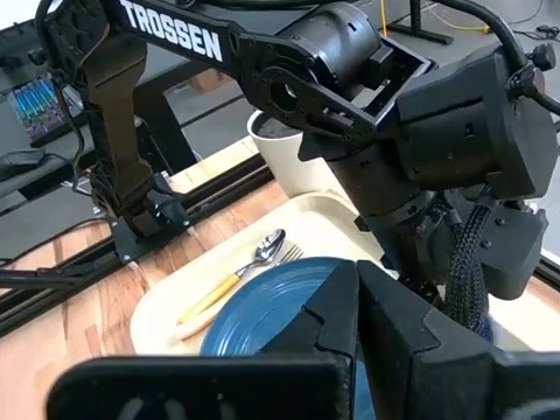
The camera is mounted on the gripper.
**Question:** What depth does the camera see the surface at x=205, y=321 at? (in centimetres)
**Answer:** I'd say 52.0 centimetres.

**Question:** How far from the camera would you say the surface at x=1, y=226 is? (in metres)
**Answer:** Somewhere near 2.553 metres.

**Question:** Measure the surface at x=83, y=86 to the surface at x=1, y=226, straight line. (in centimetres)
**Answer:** Approximately 265.4 centimetres.

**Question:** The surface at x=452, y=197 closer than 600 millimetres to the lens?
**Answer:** Yes

